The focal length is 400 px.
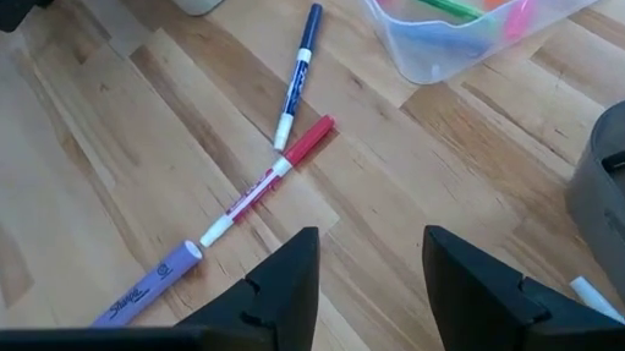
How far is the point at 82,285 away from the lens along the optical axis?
1.088 ft

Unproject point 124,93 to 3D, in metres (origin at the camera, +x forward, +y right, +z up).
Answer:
(0.391, -0.180, 0.079)

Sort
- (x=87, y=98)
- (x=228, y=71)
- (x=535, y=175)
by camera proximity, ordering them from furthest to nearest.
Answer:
1. (x=87, y=98)
2. (x=228, y=71)
3. (x=535, y=175)

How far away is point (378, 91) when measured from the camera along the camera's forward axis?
30.7cm

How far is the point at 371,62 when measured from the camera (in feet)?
1.042

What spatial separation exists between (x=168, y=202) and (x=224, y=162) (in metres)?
0.057

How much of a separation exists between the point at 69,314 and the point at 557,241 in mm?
364

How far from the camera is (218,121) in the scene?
1.131 feet

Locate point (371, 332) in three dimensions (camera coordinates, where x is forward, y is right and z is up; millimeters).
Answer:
(252, 38, -100)

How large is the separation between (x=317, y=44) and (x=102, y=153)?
0.720 ft

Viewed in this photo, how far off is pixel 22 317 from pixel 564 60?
468 mm

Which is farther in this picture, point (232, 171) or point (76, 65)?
point (76, 65)

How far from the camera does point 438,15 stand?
12.32 inches

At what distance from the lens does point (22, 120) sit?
1.383 feet

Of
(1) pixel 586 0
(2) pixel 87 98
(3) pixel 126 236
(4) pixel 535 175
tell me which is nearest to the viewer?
(4) pixel 535 175

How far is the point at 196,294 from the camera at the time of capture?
0.298 meters

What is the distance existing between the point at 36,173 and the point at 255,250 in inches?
9.72

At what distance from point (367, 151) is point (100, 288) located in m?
0.238

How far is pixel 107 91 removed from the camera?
399 mm

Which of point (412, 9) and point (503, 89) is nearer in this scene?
point (503, 89)

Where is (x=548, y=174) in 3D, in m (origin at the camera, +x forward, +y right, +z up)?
(0.248, 0.154, 0.001)

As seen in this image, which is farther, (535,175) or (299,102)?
(299,102)

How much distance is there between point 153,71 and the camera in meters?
0.389
